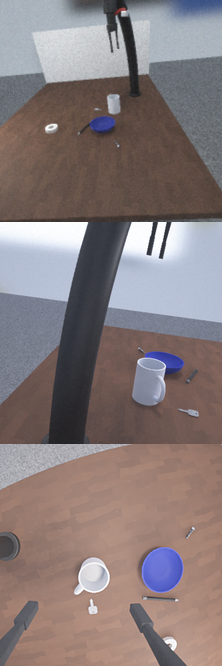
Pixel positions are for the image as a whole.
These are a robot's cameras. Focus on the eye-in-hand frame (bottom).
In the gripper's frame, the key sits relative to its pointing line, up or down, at 17 cm down.
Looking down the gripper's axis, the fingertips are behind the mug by 36 cm.
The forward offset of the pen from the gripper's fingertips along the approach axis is 34 cm.
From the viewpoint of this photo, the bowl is 51 cm away.
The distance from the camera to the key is 53 cm.
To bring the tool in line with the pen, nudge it right.
